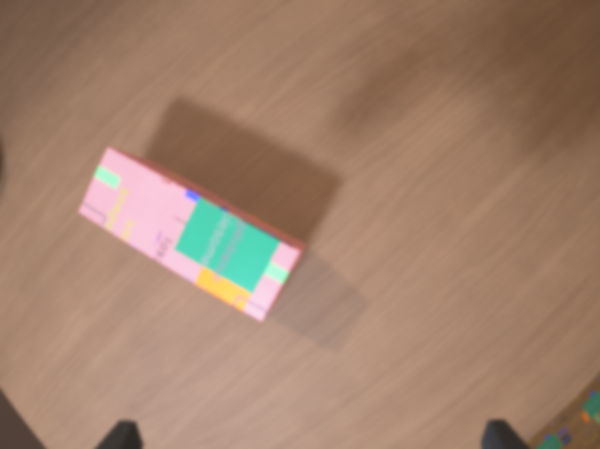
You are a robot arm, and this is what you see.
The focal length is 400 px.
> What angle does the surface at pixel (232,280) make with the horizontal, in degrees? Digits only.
0
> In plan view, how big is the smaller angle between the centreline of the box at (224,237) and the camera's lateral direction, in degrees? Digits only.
28
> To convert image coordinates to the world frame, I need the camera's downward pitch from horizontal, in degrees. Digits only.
86
